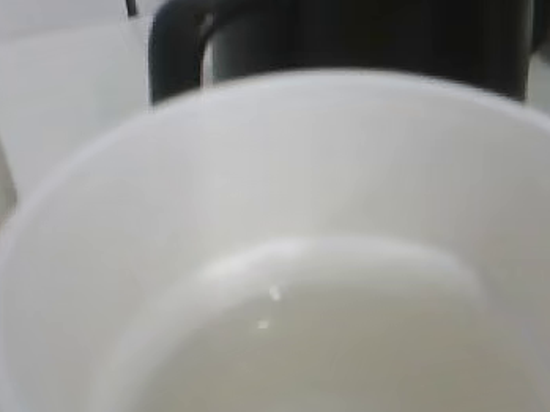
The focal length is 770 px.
Question: how far away is the spot at (134,60) from the camera in this shot
Answer: About 30.0cm.

Question: I want to know how far the spot at (279,14) is from the spot at (134,60).
Answer: Around 14.3cm.

Question: Identify the one closer to the camera: the spot at (279,14) or the spot at (145,86).
Answer: That would be the spot at (279,14).

Question: Any idea how far the spot at (145,86) is from the spot at (19,48)?
Answer: Estimated: 6.6cm.

Question: Which one is more in the foreground, the spot at (427,7) or the spot at (19,48)?
Answer: The spot at (427,7) is nearer.

Question: Guess how far the spot at (360,49) is from the lens.
Answer: Looks like 16.9cm.

